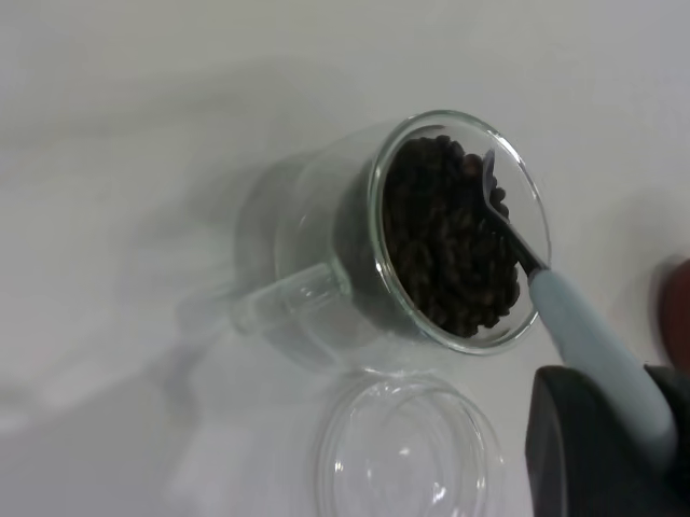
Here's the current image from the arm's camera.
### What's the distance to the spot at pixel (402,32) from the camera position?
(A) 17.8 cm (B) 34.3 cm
B

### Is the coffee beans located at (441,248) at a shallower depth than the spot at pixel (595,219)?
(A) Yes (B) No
A

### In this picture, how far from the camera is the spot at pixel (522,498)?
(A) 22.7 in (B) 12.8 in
B

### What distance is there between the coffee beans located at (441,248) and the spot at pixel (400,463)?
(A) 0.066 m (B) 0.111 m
B

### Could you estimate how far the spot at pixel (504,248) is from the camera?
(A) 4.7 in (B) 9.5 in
B

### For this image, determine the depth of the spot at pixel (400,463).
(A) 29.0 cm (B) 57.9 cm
A

